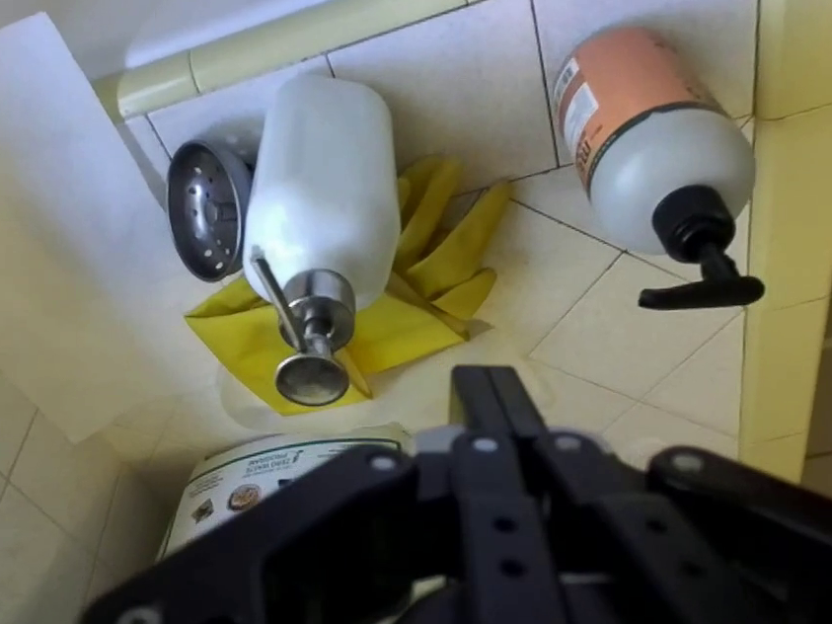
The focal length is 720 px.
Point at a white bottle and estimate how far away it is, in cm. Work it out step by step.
Position in the image: (325, 214)
Edge pixels: (254, 183), (397, 202)
Size in pixels = sqrt((397 - 254)^2 + (202 - 183)^2) = 144 px
Actual size ≈ 6.5 cm
Distance = focal length * actual size / size in pixels = 720 * 6.5 / 144 = 32.5 cm
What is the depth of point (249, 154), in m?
0.429
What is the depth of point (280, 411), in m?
0.539
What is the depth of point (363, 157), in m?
0.339
